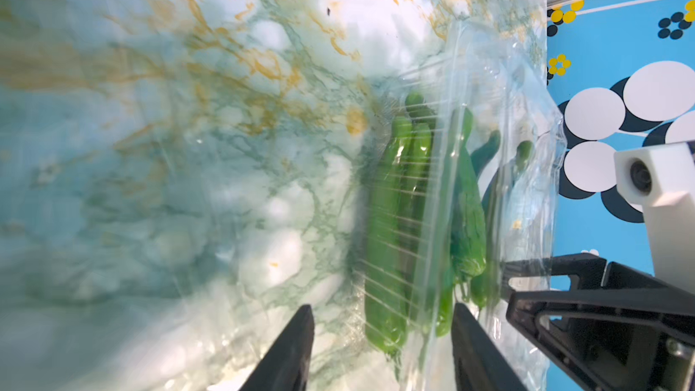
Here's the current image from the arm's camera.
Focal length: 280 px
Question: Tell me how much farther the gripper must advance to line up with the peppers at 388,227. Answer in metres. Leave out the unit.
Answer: 0.054

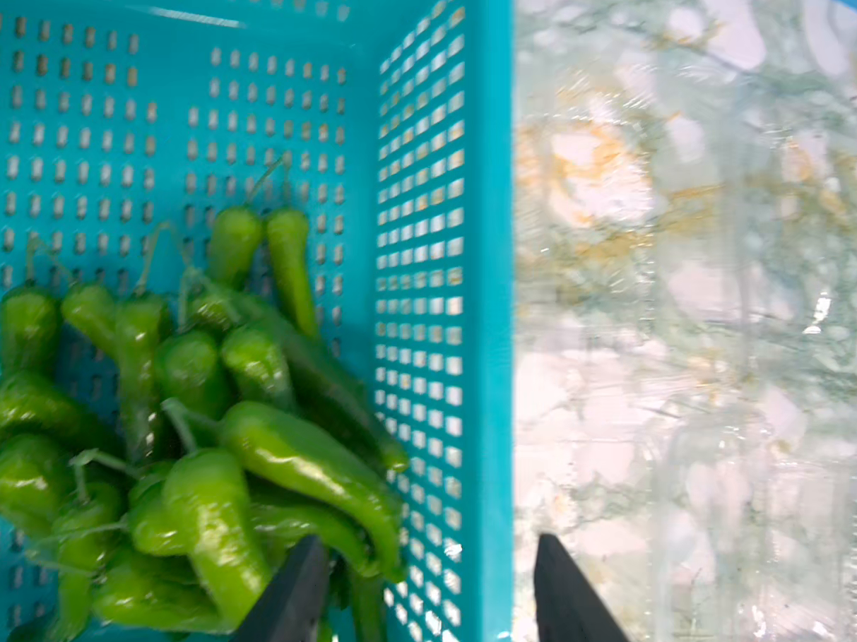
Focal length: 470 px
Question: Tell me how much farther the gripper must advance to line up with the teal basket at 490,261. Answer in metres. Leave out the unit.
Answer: 0.089

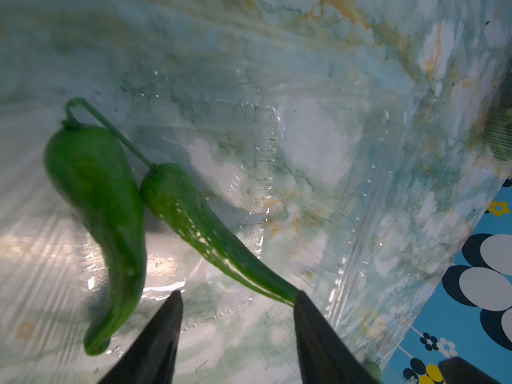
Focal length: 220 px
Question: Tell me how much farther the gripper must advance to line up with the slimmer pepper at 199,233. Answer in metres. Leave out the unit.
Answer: 0.014

